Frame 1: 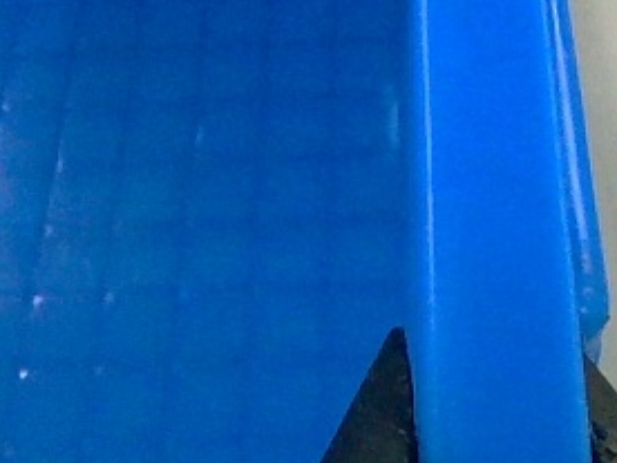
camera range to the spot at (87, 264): 0.272 m
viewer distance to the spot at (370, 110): 0.278 m
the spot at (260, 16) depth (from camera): 0.287 m
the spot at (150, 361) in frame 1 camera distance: 0.256 m
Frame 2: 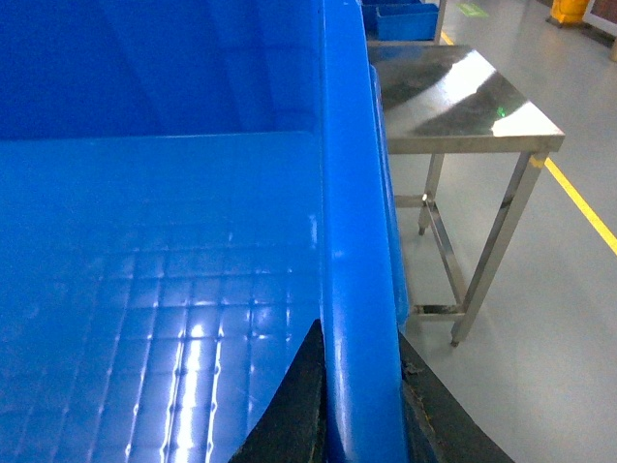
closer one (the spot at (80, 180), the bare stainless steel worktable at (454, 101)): the spot at (80, 180)
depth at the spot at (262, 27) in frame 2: 0.252 m
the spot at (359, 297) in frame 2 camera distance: 0.086 m
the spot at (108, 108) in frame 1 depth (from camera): 0.292 m
